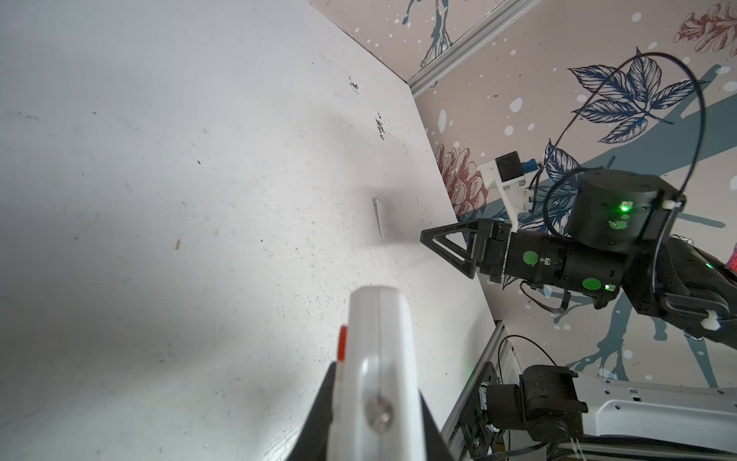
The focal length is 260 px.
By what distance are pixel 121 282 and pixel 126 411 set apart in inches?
2.74

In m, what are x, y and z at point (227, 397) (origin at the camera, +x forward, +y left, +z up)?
(0.187, 0.101, -0.116)

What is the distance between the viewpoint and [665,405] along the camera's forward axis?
33.1 cm

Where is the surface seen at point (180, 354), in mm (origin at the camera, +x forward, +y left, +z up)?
(175, 126, -82)

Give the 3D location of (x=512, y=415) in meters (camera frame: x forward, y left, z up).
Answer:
(0.422, -0.237, -0.289)

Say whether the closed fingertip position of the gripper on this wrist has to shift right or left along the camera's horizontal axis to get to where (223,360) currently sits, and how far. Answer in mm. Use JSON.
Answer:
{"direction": "left", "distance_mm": 106}

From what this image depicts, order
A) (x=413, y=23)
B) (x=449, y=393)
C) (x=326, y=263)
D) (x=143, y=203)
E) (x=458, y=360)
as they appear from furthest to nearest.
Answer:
(x=413, y=23), (x=458, y=360), (x=449, y=393), (x=326, y=263), (x=143, y=203)

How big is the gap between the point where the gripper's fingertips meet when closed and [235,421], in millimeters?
154

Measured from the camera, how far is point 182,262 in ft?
0.633

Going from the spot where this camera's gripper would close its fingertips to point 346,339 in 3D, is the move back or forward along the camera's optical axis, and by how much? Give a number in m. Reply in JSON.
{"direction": "back", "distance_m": 0.035}

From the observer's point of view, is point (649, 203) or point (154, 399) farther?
point (649, 203)

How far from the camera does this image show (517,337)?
0.709m

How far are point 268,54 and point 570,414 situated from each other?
2.055ft

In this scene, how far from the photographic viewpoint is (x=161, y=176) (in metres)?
0.201

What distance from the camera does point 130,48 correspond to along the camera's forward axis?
0.706 ft

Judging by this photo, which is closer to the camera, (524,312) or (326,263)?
(326,263)

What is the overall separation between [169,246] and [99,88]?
0.391 ft

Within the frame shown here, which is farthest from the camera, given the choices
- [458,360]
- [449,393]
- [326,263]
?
[458,360]

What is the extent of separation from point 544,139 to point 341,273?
63.5 centimetres

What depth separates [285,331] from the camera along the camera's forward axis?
23.7cm

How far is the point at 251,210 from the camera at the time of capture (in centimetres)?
25.1

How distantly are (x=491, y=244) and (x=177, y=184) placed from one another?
1.011 feet

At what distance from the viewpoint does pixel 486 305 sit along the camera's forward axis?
68.2 cm

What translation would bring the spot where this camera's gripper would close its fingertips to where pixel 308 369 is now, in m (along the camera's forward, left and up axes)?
(0.147, 0.054, -0.075)

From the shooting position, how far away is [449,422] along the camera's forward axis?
1.272ft

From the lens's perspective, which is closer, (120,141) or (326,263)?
(120,141)

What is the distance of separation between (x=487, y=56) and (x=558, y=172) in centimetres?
35.9
